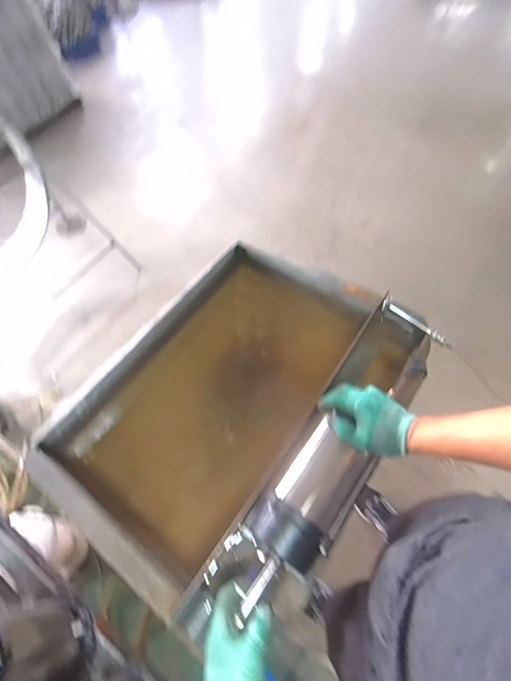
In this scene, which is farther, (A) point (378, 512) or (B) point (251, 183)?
(B) point (251, 183)

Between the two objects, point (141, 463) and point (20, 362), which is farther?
point (20, 362)

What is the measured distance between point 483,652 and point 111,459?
715 millimetres

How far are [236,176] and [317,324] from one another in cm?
143.6

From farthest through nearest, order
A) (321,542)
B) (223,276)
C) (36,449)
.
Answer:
(223,276) → (36,449) → (321,542)

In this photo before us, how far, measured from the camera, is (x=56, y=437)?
2.391ft

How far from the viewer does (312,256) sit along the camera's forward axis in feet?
6.448

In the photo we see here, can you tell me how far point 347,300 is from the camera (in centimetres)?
85.6

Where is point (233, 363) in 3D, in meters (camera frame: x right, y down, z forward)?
(-0.060, 0.062, 0.932)

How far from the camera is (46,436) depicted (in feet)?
2.352

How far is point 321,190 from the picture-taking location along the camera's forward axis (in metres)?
2.077

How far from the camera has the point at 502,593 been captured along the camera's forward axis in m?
0.278

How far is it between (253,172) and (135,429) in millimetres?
1723

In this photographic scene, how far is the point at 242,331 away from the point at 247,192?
52.69 inches

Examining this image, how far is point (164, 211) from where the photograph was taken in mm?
2179

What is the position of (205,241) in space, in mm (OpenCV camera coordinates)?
(-299, -590, 2034)

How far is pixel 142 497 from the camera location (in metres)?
0.766

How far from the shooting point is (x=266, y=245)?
1.965 metres

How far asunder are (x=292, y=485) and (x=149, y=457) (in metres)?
0.409

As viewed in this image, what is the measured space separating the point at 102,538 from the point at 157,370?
362 mm

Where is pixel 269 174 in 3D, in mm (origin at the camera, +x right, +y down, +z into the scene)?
(83, -972, 2006)

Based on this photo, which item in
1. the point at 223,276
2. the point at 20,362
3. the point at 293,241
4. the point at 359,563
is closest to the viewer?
the point at 223,276

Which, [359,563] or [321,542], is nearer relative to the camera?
[321,542]
